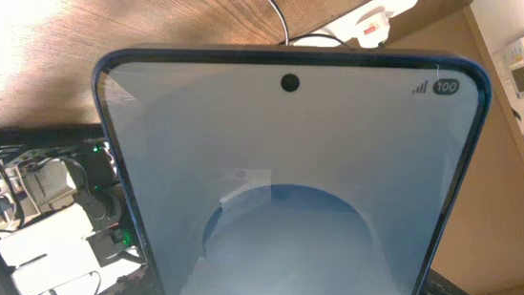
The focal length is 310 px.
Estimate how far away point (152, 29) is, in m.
0.31
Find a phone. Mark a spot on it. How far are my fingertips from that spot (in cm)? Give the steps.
Where the fingertips would meet: at (291, 282), depth ≈ 9.5 cm
Phone: at (292, 148), depth ≈ 6.9 cm
Ahead = object depth - fingertip depth = 6.9 - 9.5 = -2.6 cm
Right of the fingertips ≈ 0.0 cm
Down from the fingertips ≈ -3.9 cm
Distance = √(ahead² + right² + down²) = √((-2.6)² + 0.0² + (-3.9)²) = 4.7 cm
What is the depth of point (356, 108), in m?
0.07
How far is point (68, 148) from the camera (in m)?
0.46
